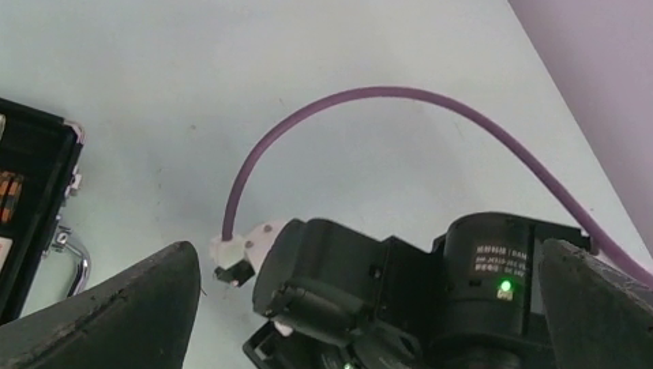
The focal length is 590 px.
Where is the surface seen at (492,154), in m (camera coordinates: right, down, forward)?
(0.218, -0.039, 0.748)

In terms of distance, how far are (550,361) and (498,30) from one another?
0.702m

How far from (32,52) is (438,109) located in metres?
0.451

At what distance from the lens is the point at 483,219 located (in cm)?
29.3

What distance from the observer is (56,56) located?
54.4 cm

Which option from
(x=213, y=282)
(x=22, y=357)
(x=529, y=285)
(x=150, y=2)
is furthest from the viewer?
(x=150, y=2)

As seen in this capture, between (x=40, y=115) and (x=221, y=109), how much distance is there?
6.69 inches

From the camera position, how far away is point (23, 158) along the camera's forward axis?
0.473 meters

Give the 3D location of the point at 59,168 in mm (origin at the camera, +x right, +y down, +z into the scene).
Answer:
(-204, -13, 466)

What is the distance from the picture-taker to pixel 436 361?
289mm

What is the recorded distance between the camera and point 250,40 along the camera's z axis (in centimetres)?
65.0

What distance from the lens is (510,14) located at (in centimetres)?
90.7

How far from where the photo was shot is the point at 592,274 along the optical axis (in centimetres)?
11.1

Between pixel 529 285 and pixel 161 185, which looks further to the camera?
pixel 161 185

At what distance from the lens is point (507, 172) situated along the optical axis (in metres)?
0.750

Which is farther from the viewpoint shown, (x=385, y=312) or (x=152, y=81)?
(x=152, y=81)

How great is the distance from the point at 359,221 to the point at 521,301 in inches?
13.81

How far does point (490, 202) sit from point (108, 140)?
43.7 centimetres

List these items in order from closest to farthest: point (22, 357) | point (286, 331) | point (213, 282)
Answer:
point (22, 357) < point (286, 331) < point (213, 282)

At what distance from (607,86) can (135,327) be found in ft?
2.936

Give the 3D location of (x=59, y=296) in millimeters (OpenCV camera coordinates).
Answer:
(-202, 85, 461)

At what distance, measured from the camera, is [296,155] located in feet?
2.016
